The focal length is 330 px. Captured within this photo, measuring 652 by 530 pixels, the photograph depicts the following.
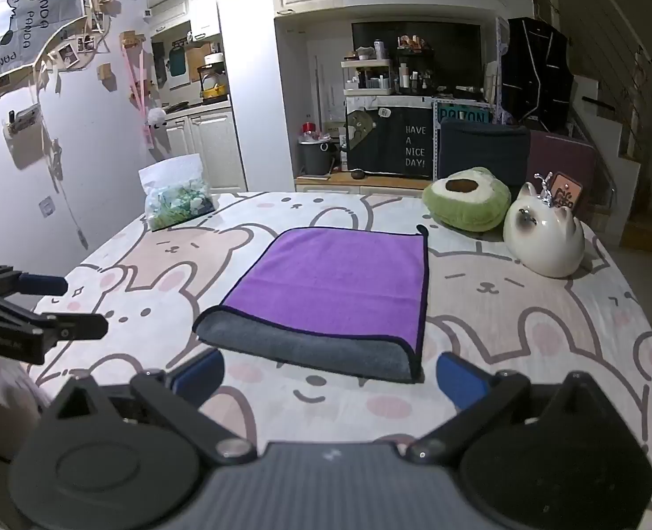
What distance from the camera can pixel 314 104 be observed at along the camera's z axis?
248.1cm

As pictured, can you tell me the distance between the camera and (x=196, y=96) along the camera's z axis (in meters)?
2.65

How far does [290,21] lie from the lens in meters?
1.93

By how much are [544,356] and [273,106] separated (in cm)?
229.1

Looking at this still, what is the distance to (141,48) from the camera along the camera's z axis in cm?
95.0

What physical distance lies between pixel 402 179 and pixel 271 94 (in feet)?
3.66

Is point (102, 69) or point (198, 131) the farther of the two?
point (198, 131)

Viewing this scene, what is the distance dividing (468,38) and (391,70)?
0.67 metres

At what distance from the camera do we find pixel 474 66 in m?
1.91

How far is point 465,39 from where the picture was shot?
1.80 m

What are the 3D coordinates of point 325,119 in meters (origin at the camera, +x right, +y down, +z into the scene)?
(-0.011, -1.213, 2.559)

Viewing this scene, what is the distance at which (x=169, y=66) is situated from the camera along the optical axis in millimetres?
2617

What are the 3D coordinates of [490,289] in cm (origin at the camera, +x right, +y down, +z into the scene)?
(25.2, 3.6, 46.1)

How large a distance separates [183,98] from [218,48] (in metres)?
0.69

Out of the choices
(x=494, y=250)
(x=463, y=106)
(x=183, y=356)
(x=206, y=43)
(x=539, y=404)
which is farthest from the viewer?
(x=206, y=43)

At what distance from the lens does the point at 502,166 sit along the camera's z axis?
116.4cm

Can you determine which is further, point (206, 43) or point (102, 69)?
point (206, 43)

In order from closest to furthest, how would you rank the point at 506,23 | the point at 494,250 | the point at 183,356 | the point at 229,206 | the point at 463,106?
the point at 183,356, the point at 494,250, the point at 229,206, the point at 506,23, the point at 463,106

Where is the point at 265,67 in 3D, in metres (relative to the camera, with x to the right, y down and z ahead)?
(-0.428, -1.384, 1.990)

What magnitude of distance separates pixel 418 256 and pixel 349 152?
6.348 ft

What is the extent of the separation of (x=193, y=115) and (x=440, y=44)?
2002 mm

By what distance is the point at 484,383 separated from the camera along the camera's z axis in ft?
0.28

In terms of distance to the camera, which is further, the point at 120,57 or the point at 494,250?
the point at 120,57
